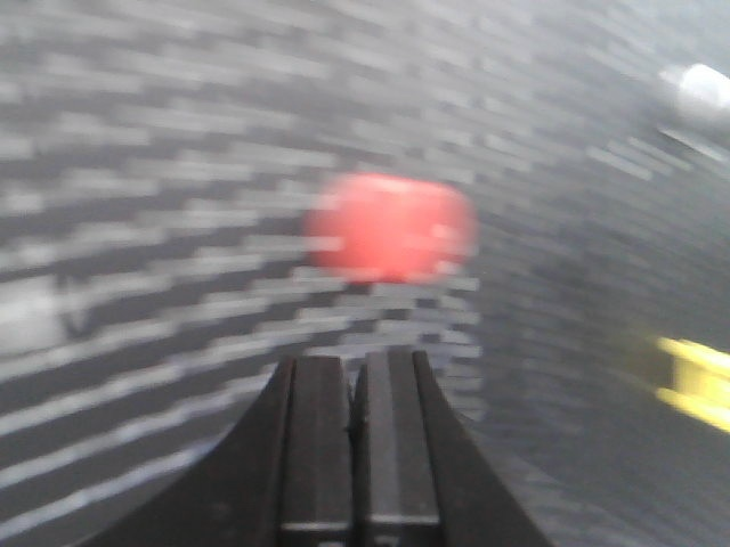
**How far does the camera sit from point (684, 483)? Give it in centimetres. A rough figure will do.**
38cm.

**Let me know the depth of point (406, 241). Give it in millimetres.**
It's roughly 186mm from the lens.

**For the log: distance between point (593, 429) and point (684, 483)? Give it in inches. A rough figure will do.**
Approximately 5in.

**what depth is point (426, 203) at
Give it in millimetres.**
I'd say 188mm.

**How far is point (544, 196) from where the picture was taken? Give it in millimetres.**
The depth is 265mm.

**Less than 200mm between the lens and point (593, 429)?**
No.

